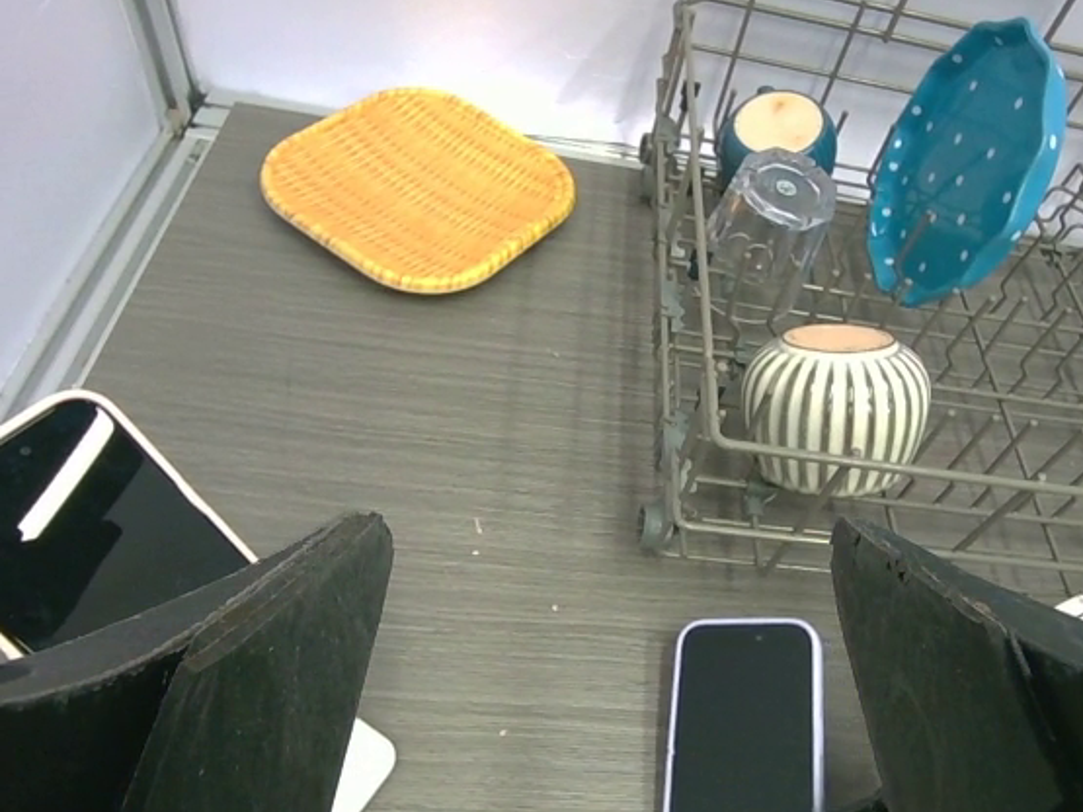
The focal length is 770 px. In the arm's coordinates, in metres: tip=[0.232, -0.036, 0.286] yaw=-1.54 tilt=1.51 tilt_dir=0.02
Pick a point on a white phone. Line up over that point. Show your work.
White phone: at (98, 510)
Spot straight below the gripper: (510, 808)
Offset right in the picture ~ -0.157 m
Offset up in the picture ~ 0.064 m
Picture right, in the arm's axes = (cos(yaw), sin(yaw)) = (cos(-1.54), sin(-1.54)) = (0.031, -1.000)
Picture up, in the arm's axes = (-sin(yaw), cos(yaw)) = (1.000, 0.031)
Move = offset right * picture right + offset up * picture up = -0.157 * (0.031, -1.000) + 0.064 * (1.000, 0.031) = (0.059, 0.159) m
New position = tip + move = (0.232, -0.036) + (0.059, 0.159) = (0.291, 0.123) m
Length of the move = sqrt(0.059**2 + 0.159**2) = 0.170 m
Lined up before moving (within 0.02 m)? 0.170 >= 0.02, so no
